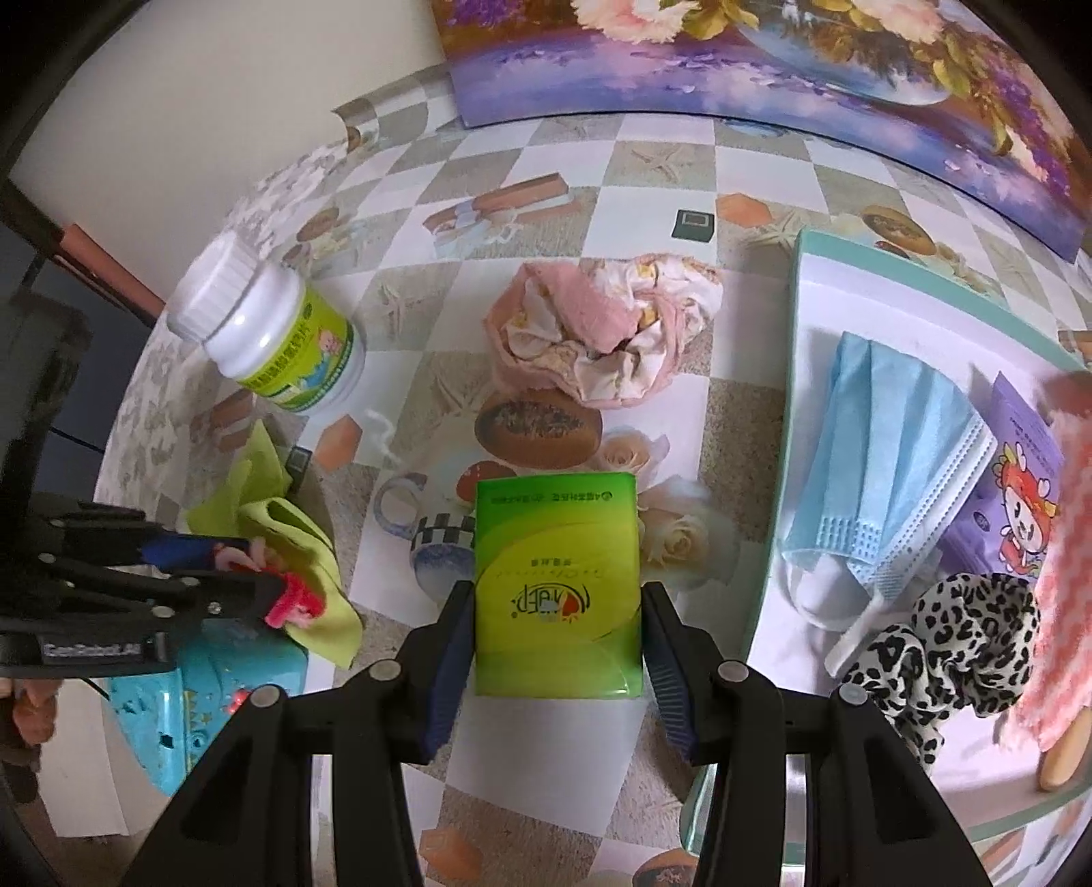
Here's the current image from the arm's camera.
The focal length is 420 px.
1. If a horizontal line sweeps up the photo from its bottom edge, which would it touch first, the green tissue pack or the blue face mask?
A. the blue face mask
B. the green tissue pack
B
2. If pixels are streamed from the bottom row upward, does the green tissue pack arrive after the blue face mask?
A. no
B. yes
A
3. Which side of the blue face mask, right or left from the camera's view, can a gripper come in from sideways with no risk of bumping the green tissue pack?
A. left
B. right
B
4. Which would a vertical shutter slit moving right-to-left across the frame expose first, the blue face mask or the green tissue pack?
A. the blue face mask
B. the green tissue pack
A
